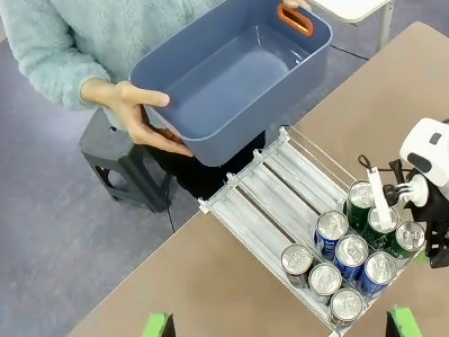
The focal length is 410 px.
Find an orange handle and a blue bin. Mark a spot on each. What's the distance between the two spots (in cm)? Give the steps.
Orange handle: pixel (292, 16), depth ≈ 64.9 cm
Blue bin: pixel (249, 60), depth ≈ 69.9 cm
Difference in the image plane ≈ 9.9 cm
Depth difference = 69.9 - 64.9 = 5.0 cm
Total distance = √(difference in the image plane² + depth difference²) = √(9.9² + 5.0²) = 11.1 cm
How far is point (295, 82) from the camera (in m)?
0.60
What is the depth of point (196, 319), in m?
0.73
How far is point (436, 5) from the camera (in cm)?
227.3
